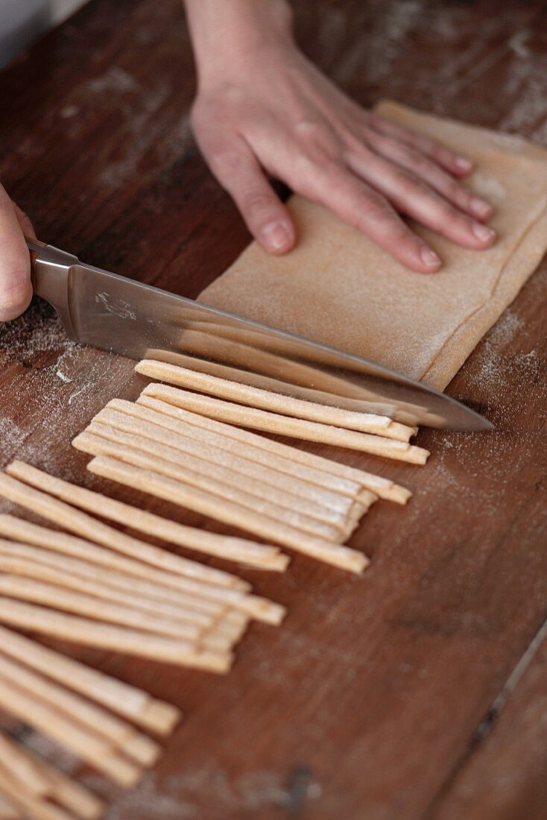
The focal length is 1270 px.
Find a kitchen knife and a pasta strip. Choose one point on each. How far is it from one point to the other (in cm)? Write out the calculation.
Kitchen knife: pixel (227, 345), depth ≈ 58.6 cm
Pasta strip: pixel (288, 425), depth ≈ 56.8 cm
Offset in the image plane ≈ 4.6 cm
Depth offset = 58.6 − 56.8 = 1.8 cm
Total distance = √(offset in the image plane² + depth offset²) = √(4.6² + 1.8²) = 4.9 cm
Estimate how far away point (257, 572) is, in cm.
52.2
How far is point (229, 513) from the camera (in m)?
0.534
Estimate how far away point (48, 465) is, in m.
0.562
